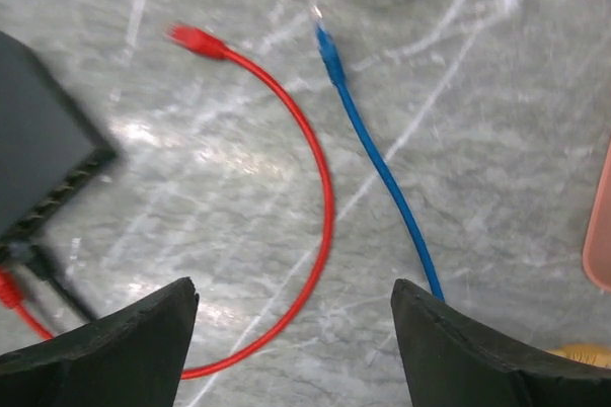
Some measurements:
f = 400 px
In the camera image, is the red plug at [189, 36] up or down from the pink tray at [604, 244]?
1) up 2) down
1
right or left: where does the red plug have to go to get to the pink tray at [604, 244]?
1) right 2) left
1
